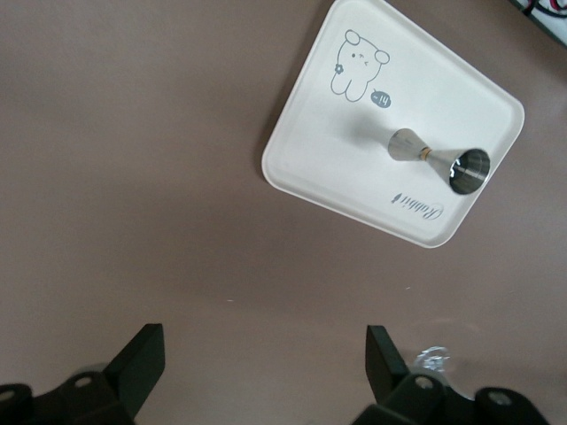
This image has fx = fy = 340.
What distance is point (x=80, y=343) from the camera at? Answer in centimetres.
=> 42.5 cm
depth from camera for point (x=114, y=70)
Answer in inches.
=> 12.5 in
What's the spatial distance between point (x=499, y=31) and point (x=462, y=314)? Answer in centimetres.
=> 44.0 cm
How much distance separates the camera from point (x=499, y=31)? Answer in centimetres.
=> 39.7 cm
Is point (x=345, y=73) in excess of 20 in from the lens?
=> no
